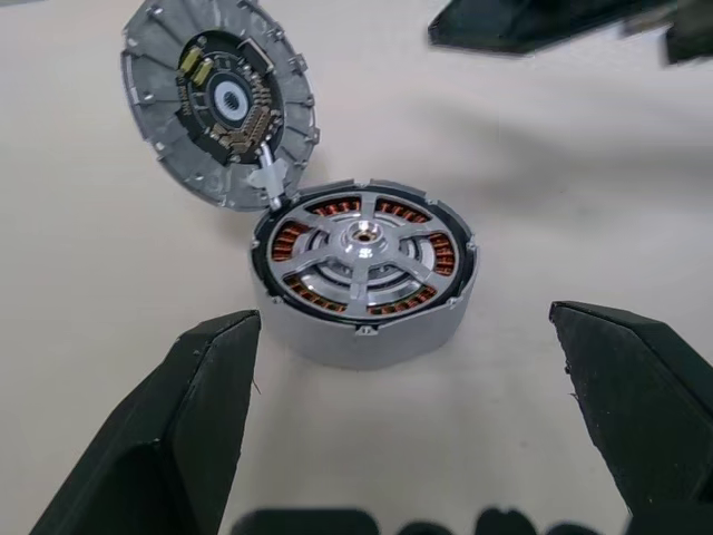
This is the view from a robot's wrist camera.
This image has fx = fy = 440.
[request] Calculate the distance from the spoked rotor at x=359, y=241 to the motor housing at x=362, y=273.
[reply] About 1.6 cm
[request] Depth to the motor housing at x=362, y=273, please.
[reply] About 15.6 cm
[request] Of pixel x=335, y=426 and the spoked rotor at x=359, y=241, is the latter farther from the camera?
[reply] Yes
